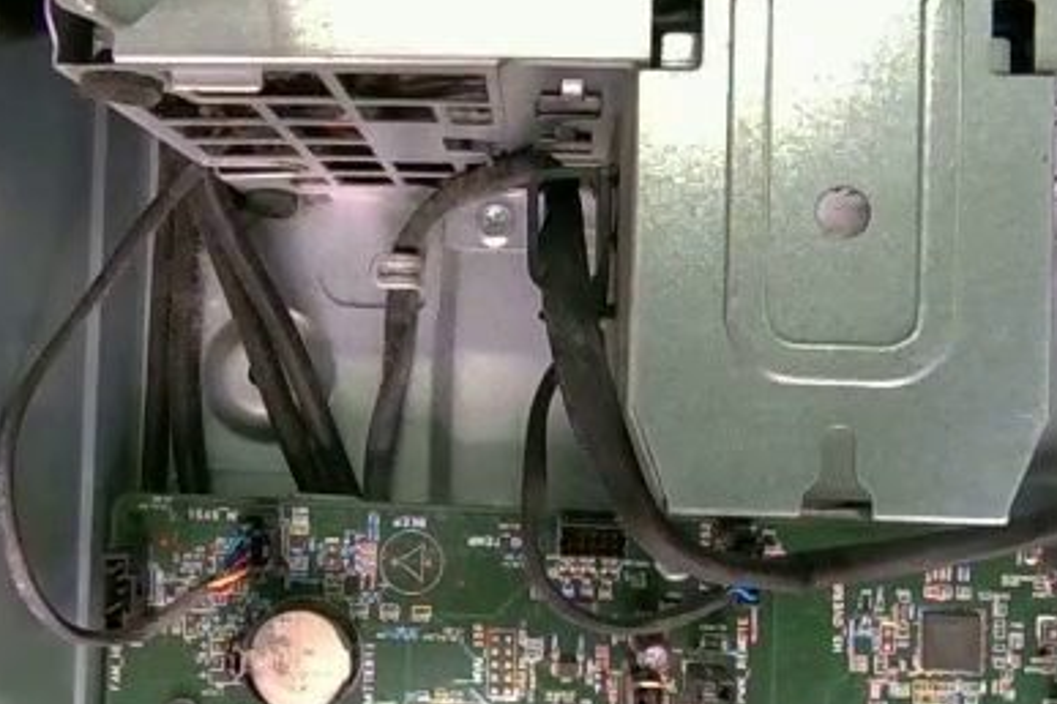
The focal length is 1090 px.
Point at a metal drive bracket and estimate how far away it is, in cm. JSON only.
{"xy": [837, 233], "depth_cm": 12.6}
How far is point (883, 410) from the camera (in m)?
0.125
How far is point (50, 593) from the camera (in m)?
0.194
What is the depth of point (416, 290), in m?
0.224
